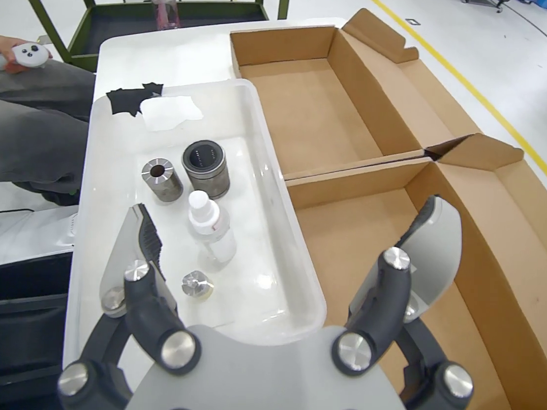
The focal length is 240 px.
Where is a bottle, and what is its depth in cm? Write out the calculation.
Pixel: (209, 220)
Opposite edges: (193, 231), (229, 221)
Apparent size = sqrt((229 - 193)^2 + (231 - 221)^2) = 37 px
Physical size: about 3.4 cm
Depth = focal length * physical size / apparent size = 240 * 3.4 / 37 = 22.1 cm
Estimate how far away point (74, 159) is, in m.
0.513
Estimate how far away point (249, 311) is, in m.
0.271
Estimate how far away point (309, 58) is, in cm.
49.6
